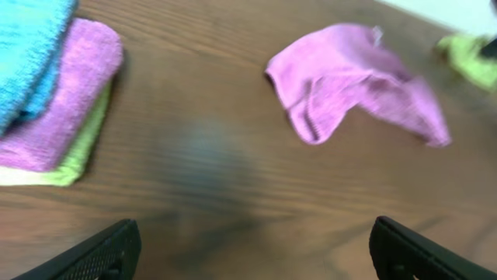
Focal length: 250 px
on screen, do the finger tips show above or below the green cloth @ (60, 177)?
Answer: Below
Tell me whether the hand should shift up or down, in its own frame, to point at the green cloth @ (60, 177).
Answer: Down
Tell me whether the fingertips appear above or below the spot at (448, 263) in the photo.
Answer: Above
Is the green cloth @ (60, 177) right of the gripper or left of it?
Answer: Left
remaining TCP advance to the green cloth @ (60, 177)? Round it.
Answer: 7 cm
